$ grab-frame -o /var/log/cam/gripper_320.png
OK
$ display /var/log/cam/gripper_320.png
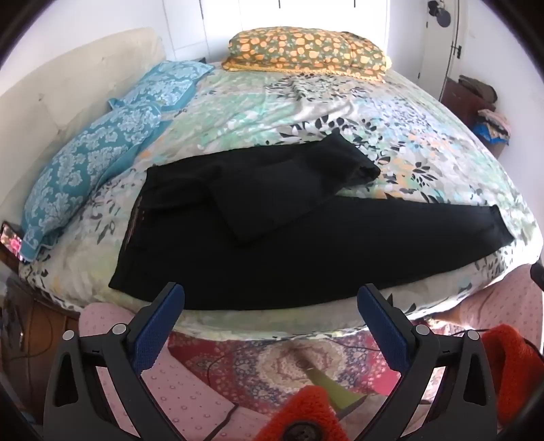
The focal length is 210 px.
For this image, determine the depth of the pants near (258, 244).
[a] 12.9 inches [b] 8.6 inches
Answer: [a] 12.9 inches
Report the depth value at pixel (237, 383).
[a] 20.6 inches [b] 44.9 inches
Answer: [a] 20.6 inches
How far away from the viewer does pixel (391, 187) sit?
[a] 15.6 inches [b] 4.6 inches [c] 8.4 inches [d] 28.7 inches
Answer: [a] 15.6 inches
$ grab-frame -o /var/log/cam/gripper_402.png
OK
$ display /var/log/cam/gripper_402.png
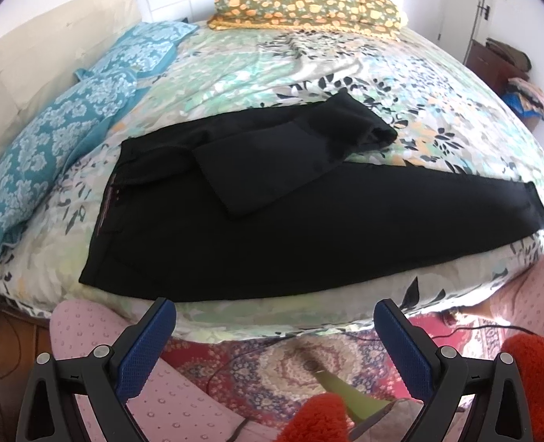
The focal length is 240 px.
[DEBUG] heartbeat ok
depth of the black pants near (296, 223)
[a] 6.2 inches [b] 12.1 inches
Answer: [b] 12.1 inches
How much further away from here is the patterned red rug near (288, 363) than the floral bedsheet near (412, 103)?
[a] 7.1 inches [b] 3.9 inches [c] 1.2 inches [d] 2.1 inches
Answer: [b] 3.9 inches
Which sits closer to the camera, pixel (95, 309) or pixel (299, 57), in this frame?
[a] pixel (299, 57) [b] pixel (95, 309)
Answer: [b] pixel (95, 309)
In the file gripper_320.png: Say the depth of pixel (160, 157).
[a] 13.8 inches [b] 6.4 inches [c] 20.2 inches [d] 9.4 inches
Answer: [c] 20.2 inches
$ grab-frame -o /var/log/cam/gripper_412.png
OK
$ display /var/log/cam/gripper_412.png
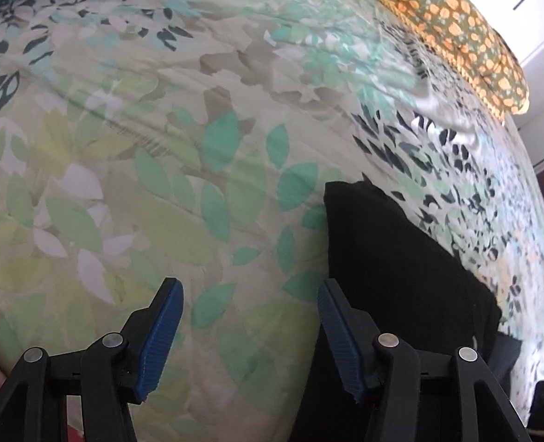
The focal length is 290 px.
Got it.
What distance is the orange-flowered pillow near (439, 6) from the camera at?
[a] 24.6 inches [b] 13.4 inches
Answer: [a] 24.6 inches
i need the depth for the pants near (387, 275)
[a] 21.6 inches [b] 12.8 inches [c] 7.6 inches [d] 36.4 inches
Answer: [c] 7.6 inches
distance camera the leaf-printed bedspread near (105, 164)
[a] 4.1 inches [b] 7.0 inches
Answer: [b] 7.0 inches
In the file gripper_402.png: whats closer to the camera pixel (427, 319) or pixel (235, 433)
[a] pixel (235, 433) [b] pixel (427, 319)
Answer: [a] pixel (235, 433)
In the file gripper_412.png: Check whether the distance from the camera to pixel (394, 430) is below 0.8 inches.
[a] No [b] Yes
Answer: [a] No
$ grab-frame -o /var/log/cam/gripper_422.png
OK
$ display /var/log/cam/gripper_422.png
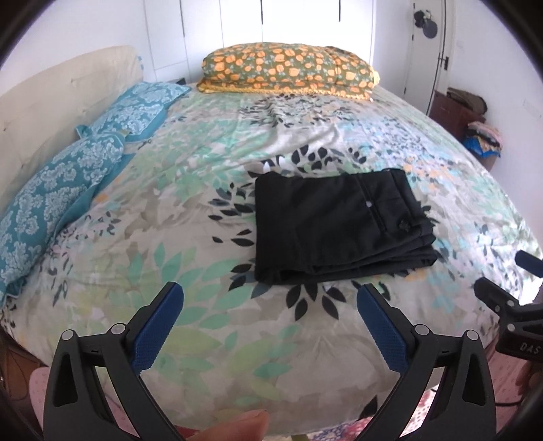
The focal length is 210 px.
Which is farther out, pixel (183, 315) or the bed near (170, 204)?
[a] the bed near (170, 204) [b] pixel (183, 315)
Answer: [a] the bed near (170, 204)
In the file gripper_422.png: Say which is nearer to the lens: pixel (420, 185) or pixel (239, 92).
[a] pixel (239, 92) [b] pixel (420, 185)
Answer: [b] pixel (420, 185)
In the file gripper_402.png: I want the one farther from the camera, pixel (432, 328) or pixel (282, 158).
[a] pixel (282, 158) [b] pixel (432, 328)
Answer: [b] pixel (432, 328)
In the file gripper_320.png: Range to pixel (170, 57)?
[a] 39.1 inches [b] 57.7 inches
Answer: [b] 57.7 inches
